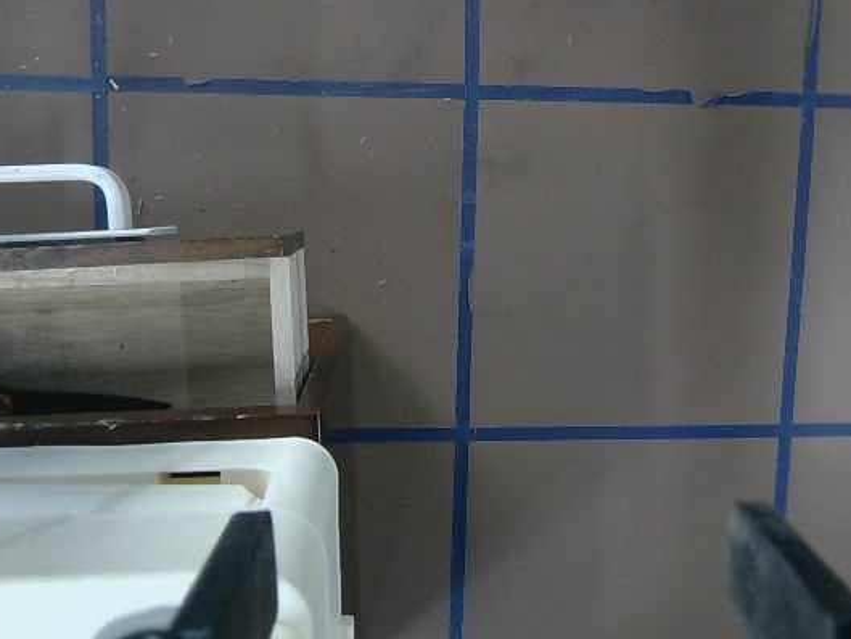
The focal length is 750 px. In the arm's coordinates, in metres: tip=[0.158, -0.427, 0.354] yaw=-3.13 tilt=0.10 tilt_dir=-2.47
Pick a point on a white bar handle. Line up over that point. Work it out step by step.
White bar handle: pixel (28, 173)
Spot straight below the gripper: (421, 317)
Error right in the image ≈ -0.257 m
Error up in the image ≈ 0.104 m
Image right, in the arm's axes = (cos(yaw), sin(yaw)) = (cos(-3.13), sin(-3.13)) = (-1.000, -0.012)
Image up, in the arm's axes = (-sin(yaw), cos(yaw)) = (0.012, -1.000)
Move = error right * image right + error up * image up = -0.257 * (-1.000, -0.012) + 0.104 * (0.012, -1.000) = (0.258, -0.101) m
New position = tip + move = (0.158, -0.427) + (0.258, -0.101) = (0.416, -0.528) m
Distance to move = sqrt(0.258^2 + (-0.101)^2) = 0.277 m
Lined up before moving (within 0.02 m)? 0.277 >= 0.02, so no
